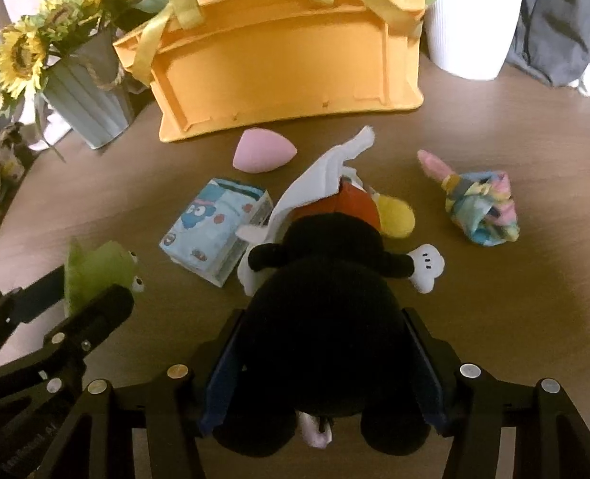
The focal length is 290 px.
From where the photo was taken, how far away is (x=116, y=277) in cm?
12.3

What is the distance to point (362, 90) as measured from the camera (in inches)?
10.03

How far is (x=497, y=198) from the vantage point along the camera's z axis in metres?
0.149

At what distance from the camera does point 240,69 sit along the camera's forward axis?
0.788ft

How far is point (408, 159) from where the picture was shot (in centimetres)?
22.6

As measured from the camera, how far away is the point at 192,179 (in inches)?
10.44

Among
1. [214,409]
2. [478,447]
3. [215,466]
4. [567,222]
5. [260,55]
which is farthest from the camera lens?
[260,55]

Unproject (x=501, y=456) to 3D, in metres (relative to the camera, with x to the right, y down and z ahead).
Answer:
(0.108, 0.121, 0.096)

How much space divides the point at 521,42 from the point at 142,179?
0.594 m

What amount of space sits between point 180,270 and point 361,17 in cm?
24.8

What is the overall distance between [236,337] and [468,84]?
0.381 metres

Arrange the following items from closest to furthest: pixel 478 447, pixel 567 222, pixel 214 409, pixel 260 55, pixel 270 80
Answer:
pixel 478 447 → pixel 214 409 → pixel 567 222 → pixel 260 55 → pixel 270 80

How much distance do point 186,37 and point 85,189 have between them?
9.60 inches

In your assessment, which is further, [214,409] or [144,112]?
[144,112]

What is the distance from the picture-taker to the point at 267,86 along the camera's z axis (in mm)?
257

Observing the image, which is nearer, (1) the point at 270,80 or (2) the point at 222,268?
(2) the point at 222,268

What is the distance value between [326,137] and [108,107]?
331 mm

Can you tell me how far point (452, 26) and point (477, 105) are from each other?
107 millimetres

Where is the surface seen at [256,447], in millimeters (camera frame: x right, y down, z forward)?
(-15, 73, 85)

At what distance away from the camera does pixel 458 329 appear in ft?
0.478

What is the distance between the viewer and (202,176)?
10.43 inches

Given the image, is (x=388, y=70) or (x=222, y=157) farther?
(x=222, y=157)

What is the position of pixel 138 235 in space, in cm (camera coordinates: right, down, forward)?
(-14.3, -0.3, 24.1)
